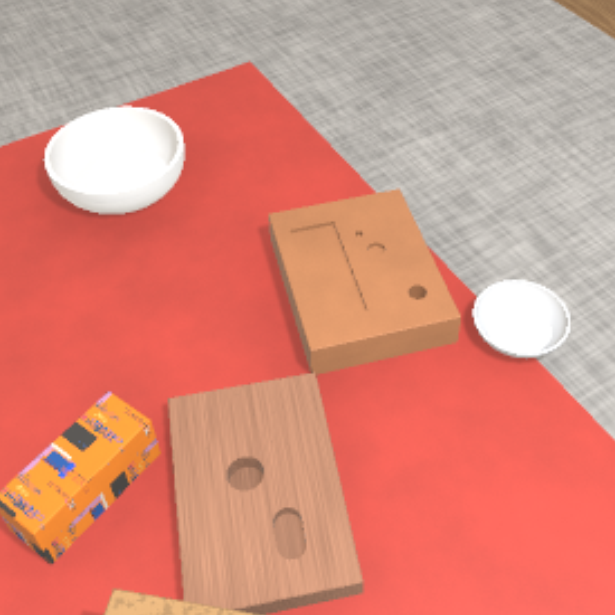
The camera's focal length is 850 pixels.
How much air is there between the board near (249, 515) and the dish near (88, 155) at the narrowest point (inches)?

6.2

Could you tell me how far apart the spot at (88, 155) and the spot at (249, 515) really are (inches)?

12.6

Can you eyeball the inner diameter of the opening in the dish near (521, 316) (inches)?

2.1

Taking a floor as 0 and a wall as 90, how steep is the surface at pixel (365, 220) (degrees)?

1

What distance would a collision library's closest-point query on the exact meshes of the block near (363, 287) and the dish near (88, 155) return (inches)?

3.1

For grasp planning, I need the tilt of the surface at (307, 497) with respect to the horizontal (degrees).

1

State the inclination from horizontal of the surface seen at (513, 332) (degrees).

0

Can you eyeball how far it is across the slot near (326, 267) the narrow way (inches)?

1.2

